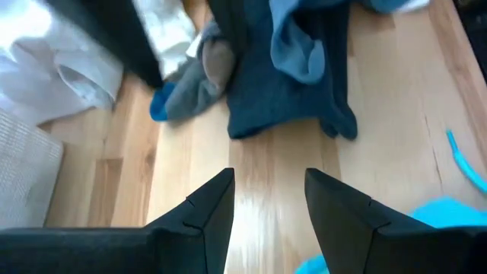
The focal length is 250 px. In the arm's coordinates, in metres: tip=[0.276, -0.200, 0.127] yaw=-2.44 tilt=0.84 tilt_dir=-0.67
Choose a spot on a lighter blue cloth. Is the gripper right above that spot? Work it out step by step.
Lighter blue cloth: pixel (444, 213)
Going straight down, the gripper lands at: (288, 225)
Gap right in the picture ≈ 0.111 m
Gap up in the picture ≈ -0.001 m
Picture right, in the arm's axes = (cos(yaw), sin(yaw)) = (cos(-2.44), sin(-2.44)) = (-0.764, -0.645)
Picture up, in the arm's axes = (-sin(yaw), cos(yaw)) = (0.645, -0.764)
Move = gap right · picture right + gap up · picture up = 0.111 · (-0.764, -0.645) + (-0.001) · (0.645, -0.764) = (-0.085, -0.071) m
Target = tip + move = (0.276, -0.200) + (-0.085, -0.071) = (0.191, -0.271) m
Length of the move = √((-0.085)² + (-0.071)²) = 0.111 m
Lined up (within 0.02 m)? 0.111 ≥ 0.02, so no
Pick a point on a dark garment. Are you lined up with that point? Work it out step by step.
Dark garment: pixel (271, 100)
Going straight down, the gripper lands at: (288, 225)
Gap right in the picture ≈ -0.003 m
Gap up in the picture ≈ 0.085 m
Picture right, in the arm's axes = (cos(yaw), sin(yaw)) = (cos(-2.44), sin(-2.44)) = (-0.764, -0.645)
Picture up, in the arm's axes = (-sin(yaw), cos(yaw)) = (0.645, -0.764)
Move = gap right · picture right + gap up · picture up = -0.003 · (-0.764, -0.645) + 0.085 · (0.645, -0.764) = (0.057, -0.063) m
Target = tip + move = (0.276, -0.200) + (0.057, -0.063) = (0.333, -0.263) m
Length of the move = √(0.057² + (-0.063)²) = 0.085 m
Lined up (within 0.02 m)? 0.085 ≥ 0.02, so no
